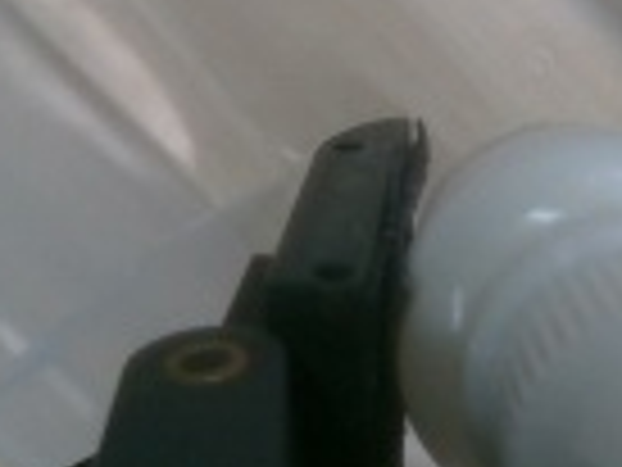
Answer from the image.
(1) In terms of depth, which comes first from the camera: the surface at x=192, y=455 or the surface at x=61, y=387? Answer in JSON.
Solution: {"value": "surface at x=192, y=455"}
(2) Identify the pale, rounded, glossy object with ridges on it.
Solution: A white bottle with a ridged cap, it seems.
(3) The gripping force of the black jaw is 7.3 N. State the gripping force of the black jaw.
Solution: 7.3 N
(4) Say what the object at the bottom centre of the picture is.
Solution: A black gripper finger.
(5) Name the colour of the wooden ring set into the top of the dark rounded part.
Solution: It's brass-coloured, and looks metal, not wooden.
